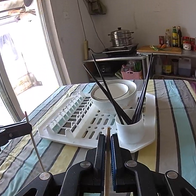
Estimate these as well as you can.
### please estimate depth for the surface at [24, 36]
[A] 8 ft
[B] 5 ft
[A] 8 ft

### Which is closer to the camera if you compare the surface at [156, 60] and the surface at [16, 54]?
[A] the surface at [16, 54]
[B] the surface at [156, 60]
[B] the surface at [156, 60]

### How far back from the lens is the surface at [20, 40]?
[A] 8 ft
[B] 33 ft
[C] 20 ft
[D] 13 ft
[A] 8 ft

### which is nearer, the surface at [190, 142] or the surface at [30, 38]
[A] the surface at [190, 142]
[B] the surface at [30, 38]
[A] the surface at [190, 142]

